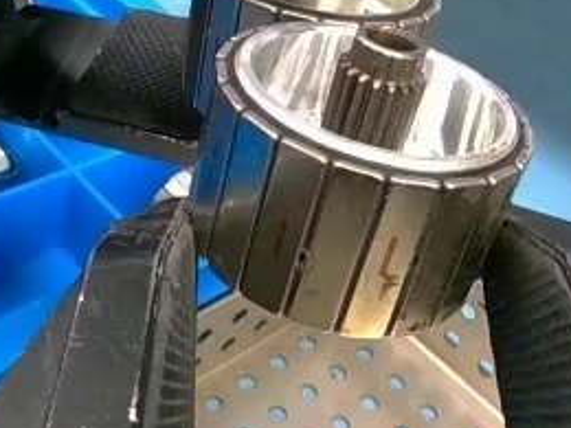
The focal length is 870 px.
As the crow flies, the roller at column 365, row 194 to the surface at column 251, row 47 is 0.02 m.
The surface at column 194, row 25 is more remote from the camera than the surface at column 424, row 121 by 0.03 m.
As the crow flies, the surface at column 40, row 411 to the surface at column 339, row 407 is 0.23 m.
